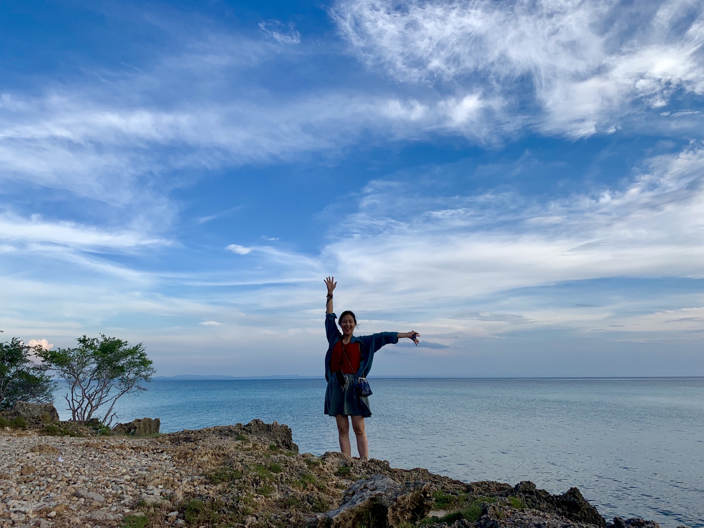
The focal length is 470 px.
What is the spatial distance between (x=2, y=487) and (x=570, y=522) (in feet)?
22.0

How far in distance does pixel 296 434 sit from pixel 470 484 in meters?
20.1

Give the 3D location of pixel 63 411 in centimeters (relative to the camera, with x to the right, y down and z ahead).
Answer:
(-2498, 1277, 4084)

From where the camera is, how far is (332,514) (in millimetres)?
5242

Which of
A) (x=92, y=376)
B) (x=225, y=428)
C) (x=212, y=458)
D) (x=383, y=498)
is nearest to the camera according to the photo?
(x=383, y=498)

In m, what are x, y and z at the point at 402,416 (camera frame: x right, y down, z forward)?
(4.17, 12.53, 38.62)

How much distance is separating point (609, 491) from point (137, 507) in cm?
1340

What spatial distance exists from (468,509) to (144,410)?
177 ft

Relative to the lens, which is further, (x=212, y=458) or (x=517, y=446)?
(x=517, y=446)

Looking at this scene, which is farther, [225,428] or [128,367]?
[128,367]

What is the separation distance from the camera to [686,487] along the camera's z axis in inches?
559

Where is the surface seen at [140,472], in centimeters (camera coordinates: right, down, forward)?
(-319, 315, 712)

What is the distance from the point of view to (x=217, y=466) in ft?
25.8

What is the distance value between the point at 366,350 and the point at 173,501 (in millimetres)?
3677

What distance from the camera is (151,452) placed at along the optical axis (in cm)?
895

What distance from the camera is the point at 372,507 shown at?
528 cm

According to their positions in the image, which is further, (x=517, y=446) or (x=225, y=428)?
(x=517, y=446)

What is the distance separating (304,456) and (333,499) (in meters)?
2.58

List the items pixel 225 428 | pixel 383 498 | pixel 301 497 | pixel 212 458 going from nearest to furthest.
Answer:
pixel 383 498
pixel 301 497
pixel 212 458
pixel 225 428

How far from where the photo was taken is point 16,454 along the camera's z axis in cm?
804

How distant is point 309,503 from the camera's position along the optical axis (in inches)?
251

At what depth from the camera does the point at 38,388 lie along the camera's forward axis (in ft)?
69.5

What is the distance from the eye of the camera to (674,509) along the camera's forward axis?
1189 centimetres
